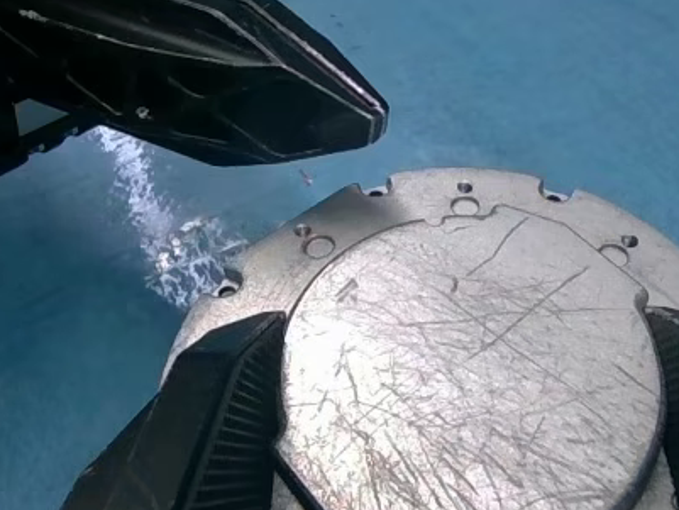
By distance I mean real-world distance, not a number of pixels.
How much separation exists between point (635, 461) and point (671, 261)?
0.04 m

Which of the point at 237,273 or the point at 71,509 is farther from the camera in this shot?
the point at 237,273

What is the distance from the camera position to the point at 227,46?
107 mm

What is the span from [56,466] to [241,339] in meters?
0.07

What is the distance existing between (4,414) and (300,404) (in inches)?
3.31

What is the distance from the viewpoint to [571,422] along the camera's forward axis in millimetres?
86

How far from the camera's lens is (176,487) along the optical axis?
0.213 feet

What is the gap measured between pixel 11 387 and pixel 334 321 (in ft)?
0.28

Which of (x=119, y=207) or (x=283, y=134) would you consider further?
(x=119, y=207)

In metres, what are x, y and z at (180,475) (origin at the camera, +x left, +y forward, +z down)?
(0.015, 0.066, 0.022)

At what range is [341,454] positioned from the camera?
87 mm

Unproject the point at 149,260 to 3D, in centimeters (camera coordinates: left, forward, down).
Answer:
(4.7, 17.1, 0.1)

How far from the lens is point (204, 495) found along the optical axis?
69 millimetres

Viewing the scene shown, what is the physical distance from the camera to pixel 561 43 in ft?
0.73

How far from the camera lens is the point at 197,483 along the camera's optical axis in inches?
2.67

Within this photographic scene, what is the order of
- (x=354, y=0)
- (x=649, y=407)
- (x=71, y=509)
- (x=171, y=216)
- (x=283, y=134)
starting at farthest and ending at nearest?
(x=354, y=0) > (x=171, y=216) > (x=283, y=134) > (x=649, y=407) > (x=71, y=509)

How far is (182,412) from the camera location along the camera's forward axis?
0.07 metres

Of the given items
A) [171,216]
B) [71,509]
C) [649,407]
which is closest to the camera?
[71,509]

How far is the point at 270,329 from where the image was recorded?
0.316ft

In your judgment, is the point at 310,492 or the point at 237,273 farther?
the point at 237,273

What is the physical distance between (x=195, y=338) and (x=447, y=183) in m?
0.05

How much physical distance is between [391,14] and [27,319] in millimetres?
162

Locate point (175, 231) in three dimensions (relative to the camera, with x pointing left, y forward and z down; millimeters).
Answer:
(43, 177, -6)
